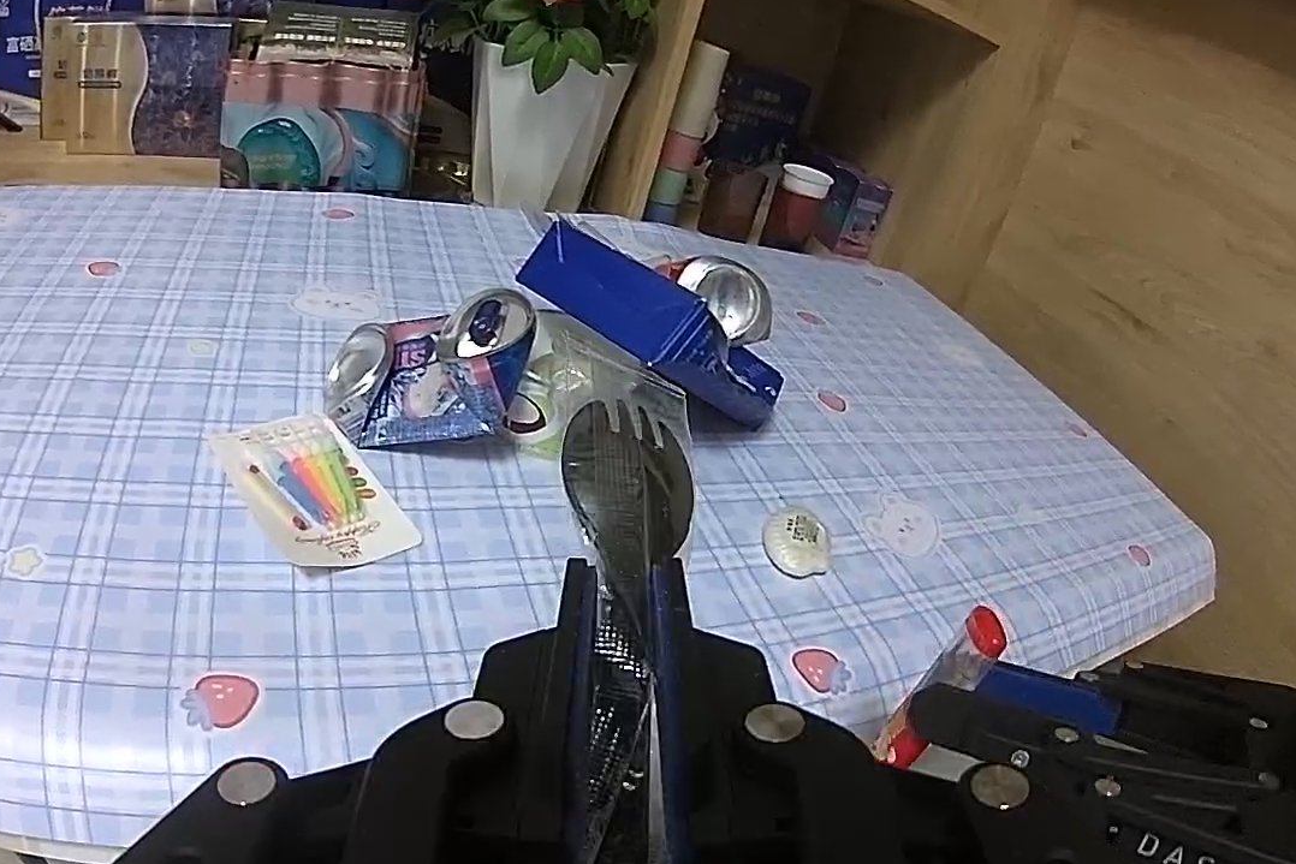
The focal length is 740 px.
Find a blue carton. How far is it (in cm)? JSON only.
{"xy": [626, 302], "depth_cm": 38.2}
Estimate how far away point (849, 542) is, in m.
0.41
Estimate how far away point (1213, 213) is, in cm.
61.8
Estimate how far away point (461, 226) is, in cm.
65.8
